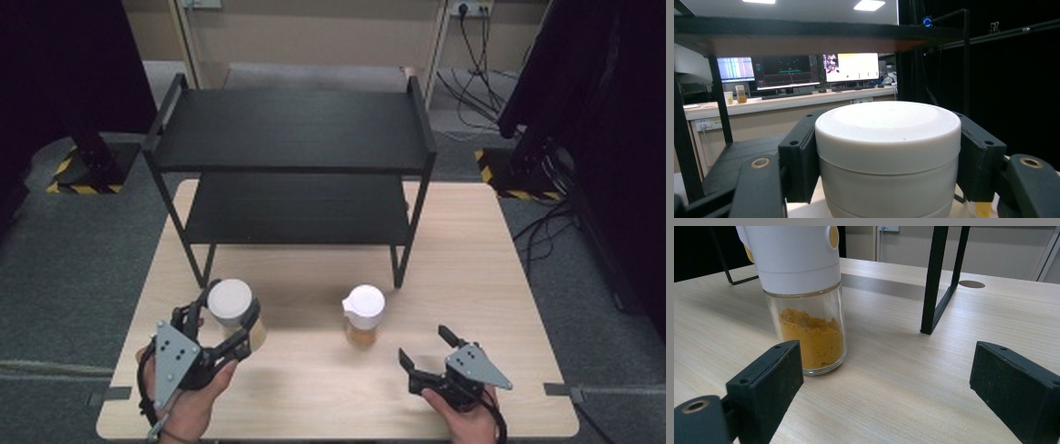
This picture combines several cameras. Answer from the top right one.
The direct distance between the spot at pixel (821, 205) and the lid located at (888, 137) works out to thirty-three centimetres.
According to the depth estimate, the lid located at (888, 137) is six centimetres from the camera.
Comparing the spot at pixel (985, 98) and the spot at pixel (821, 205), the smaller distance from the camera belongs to the spot at pixel (821, 205).
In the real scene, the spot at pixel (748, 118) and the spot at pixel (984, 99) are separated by one hundred forty-five centimetres, point to point.
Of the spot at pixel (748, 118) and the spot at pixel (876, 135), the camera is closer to the spot at pixel (876, 135).
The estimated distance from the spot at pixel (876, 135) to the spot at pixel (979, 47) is one hundred twenty-nine centimetres.
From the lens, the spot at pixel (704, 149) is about one hundred sixteen centimetres away.
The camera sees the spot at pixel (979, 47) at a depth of one hundred twelve centimetres.
